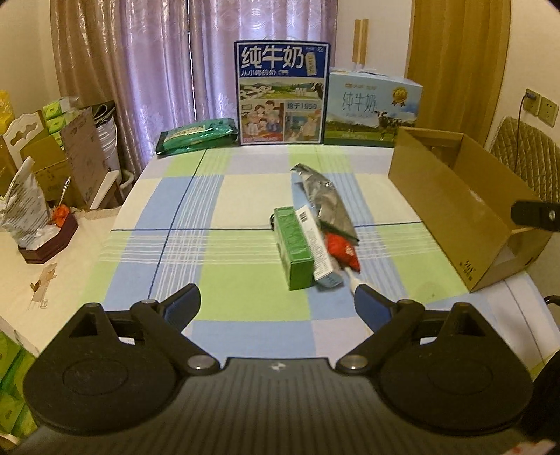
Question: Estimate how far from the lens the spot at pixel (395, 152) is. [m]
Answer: 0.519 m or so.

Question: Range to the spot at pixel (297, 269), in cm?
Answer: Its depth is about 31.9 cm.

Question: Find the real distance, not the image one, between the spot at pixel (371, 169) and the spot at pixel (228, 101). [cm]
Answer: They're about 117.0 cm apart.

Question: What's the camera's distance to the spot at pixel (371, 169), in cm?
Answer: I'd estimate 59.8 cm.

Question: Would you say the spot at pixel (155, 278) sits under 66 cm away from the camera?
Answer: Yep.

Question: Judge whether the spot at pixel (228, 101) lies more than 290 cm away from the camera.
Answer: Nope.

